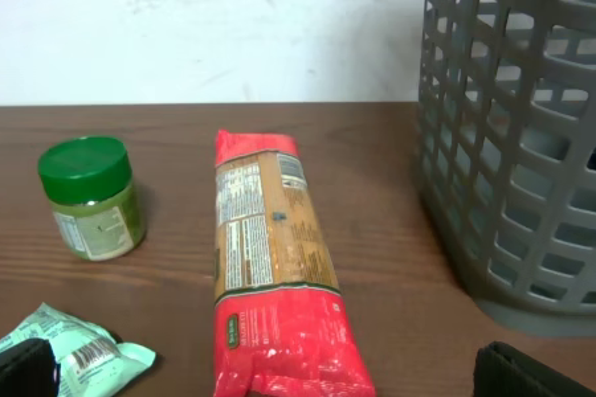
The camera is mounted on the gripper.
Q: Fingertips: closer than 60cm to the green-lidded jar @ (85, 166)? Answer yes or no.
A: yes
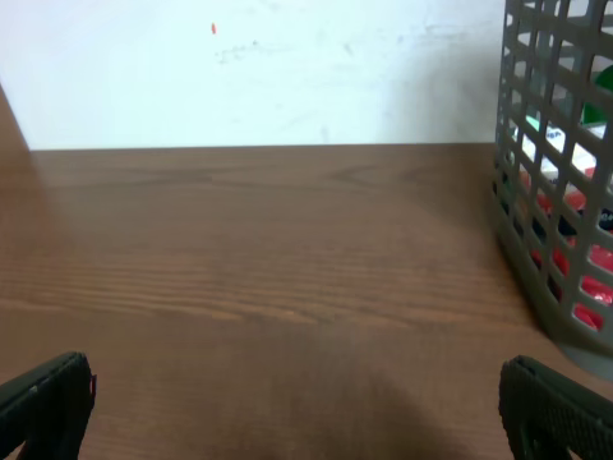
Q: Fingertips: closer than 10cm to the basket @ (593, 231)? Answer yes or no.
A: no
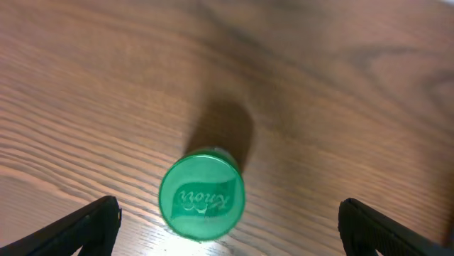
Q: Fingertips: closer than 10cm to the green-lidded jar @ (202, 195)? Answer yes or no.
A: yes
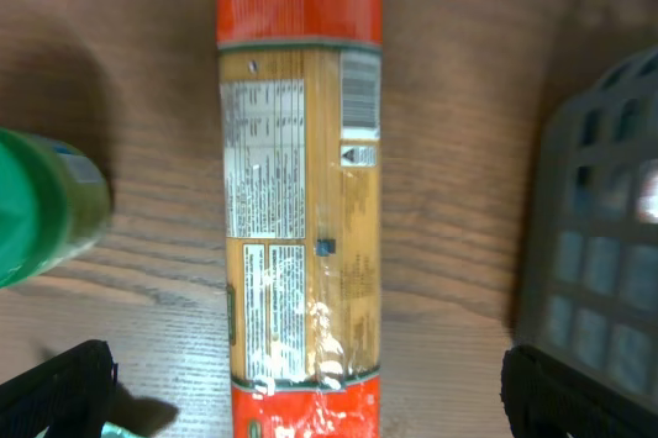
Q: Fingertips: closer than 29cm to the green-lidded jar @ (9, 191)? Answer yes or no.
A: yes
